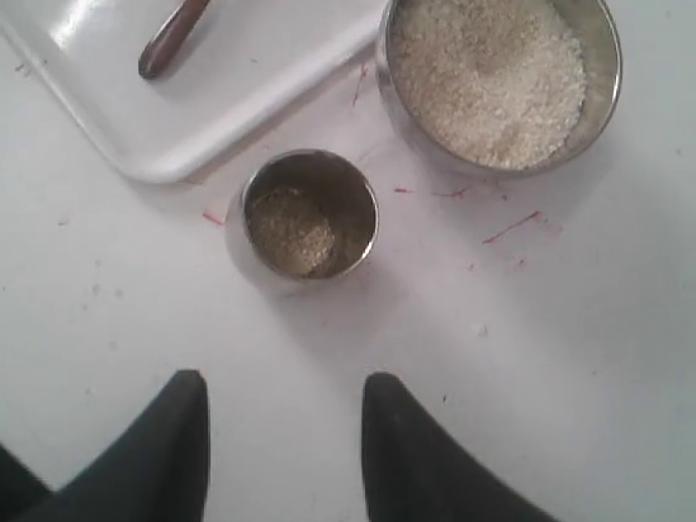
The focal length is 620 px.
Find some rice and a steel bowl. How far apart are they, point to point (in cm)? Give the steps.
Rice: pixel (488, 70), depth ≈ 37.2 cm
Steel bowl: pixel (590, 19), depth ≈ 37.0 cm
Offset across the image ≈ 6.5 cm
Depth offset = 37.2 - 37.0 = 0.2 cm
Total distance = sqrt(offset across the image^2 + depth offset^2) = sqrt(6.5^2 + 0.2^2) = 6.5 cm
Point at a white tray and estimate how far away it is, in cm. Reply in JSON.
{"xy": [255, 53], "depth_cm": 40.2}
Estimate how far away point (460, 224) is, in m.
0.412
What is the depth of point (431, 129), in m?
0.356
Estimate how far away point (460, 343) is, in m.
0.398
